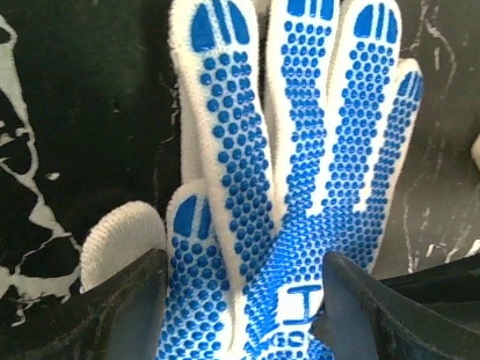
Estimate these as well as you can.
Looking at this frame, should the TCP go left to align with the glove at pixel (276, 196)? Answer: nope
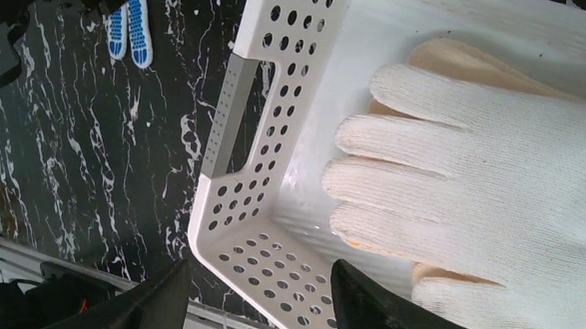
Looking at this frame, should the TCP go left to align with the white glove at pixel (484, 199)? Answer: nope
